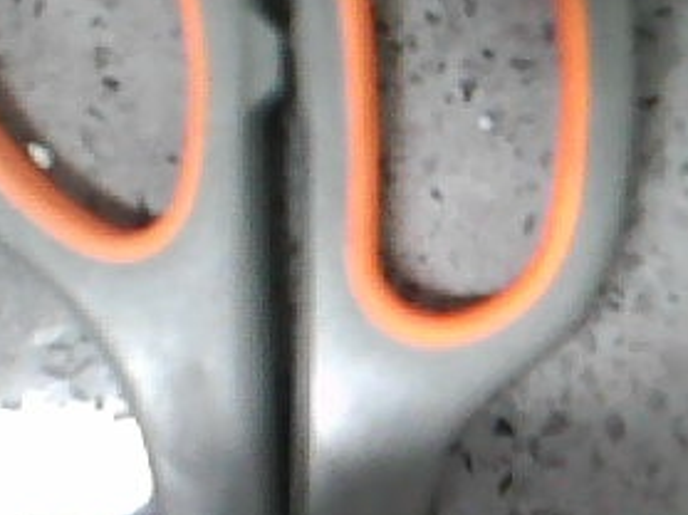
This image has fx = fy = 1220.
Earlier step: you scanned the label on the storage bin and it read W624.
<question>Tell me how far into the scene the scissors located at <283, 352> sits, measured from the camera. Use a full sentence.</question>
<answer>The estimated depth of the scissors located at <283, 352> from the camera is 0.132 m.</answer>
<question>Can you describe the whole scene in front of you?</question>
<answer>A pair of scissors with grey handles and orange-lined finger loops fills most of the view. It lies on a grey surface covered in dark speckles, and there is a bright white patch in the lower left corner.</answer>
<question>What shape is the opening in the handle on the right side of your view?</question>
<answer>A long, rounded loop</answer>
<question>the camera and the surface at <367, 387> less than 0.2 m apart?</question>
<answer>yes</answer>
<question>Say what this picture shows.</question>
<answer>It shows a close-up of the grey and orange handles of a pair of scissors on a speckled grey surface.</answer>
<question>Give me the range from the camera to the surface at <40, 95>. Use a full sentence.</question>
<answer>From where the picture was taken, the surface at <40, 95> is about 0.137 m away.</answer>
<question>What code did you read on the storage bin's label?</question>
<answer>W624</answer>
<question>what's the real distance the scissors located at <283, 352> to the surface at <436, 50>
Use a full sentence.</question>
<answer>The Euclidean distance from the scissors located at <283, 352> to the surface at <436, 50> measures 0.037 m.</answer>
